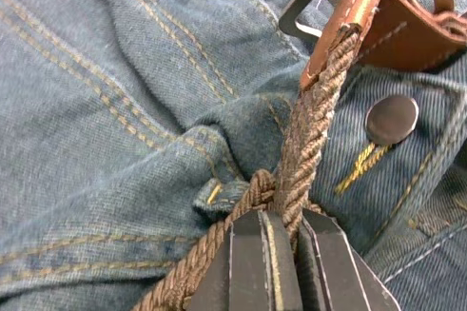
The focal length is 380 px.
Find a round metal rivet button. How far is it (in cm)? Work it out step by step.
Position in the image: (393, 116)
Endpoints: (366, 120), (417, 120)
Size in the image = 417 − 366 = 51 px
True size ≈ 1.4 cm
Distance from the camera = focal length × true size / size in the image = 380 × 1.4 / 51 = 10.4 cm
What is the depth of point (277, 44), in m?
0.159
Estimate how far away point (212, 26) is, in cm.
15.9
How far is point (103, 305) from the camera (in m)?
0.094
